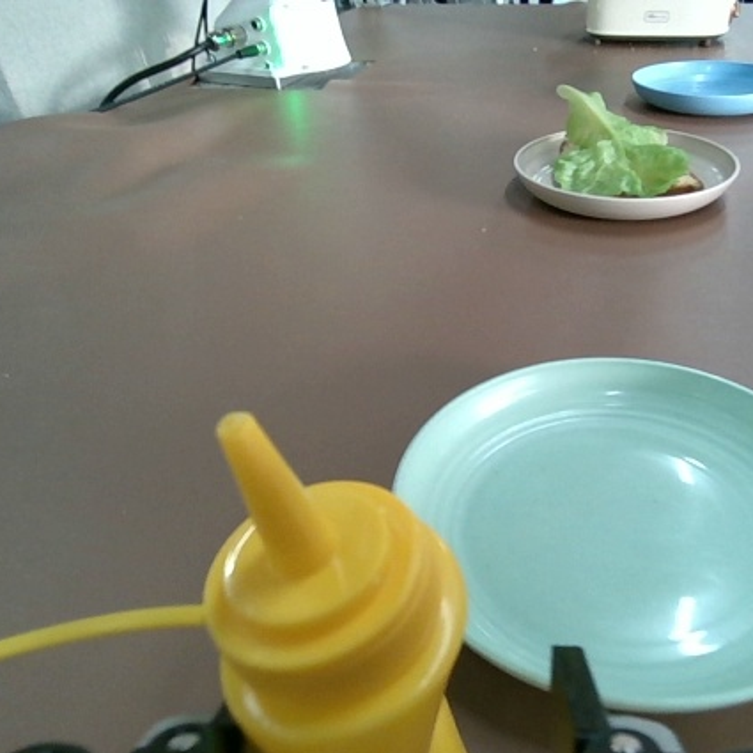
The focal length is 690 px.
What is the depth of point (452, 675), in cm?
25.7
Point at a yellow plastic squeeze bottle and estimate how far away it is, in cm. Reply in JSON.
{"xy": [333, 606], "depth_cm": 10.6}
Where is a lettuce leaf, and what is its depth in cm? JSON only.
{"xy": [613, 158], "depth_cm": 58.1}
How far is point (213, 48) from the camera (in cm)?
100.7
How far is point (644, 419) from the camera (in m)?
0.36
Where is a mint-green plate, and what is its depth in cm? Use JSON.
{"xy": [640, 512], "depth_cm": 31.2}
